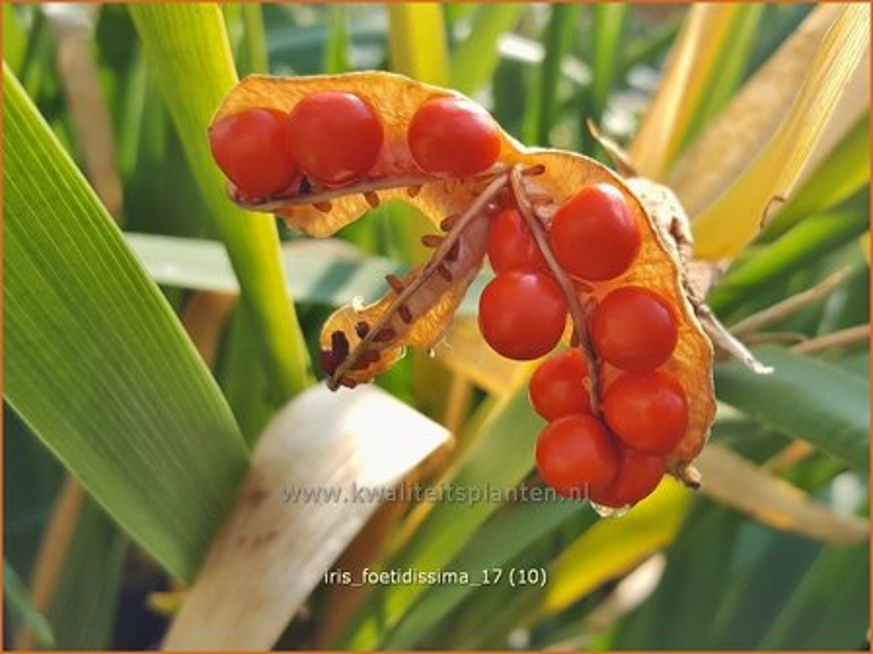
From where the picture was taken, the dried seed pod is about seventeen centimetres away.
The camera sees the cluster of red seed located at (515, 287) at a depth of seventeen centimetres.
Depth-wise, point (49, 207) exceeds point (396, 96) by three centimetres.
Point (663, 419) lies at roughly sixteen centimetres from the camera.
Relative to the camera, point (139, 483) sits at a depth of twenty-two centimetres.
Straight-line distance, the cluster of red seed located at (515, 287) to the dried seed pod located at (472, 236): one centimetre.
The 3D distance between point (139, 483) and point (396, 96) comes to seven centimetres.
